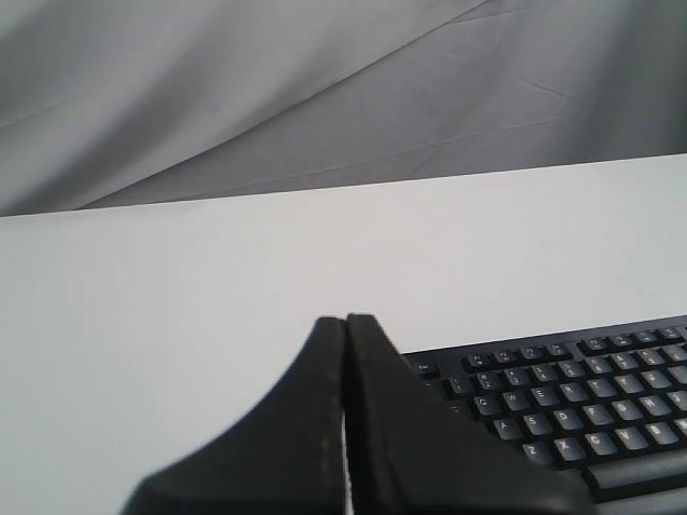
Let me know how far beyond point (14, 57) point (580, 29) sits along the viewing direction. 16.1 cm.
So how far is point (557, 290) from point (521, 236)? 8.7 cm.
Does point (557, 290) or point (562, 149) sit farther from the camera? Point (562, 149).
How far does the camera sit from point (228, 122)? 93.5 cm.
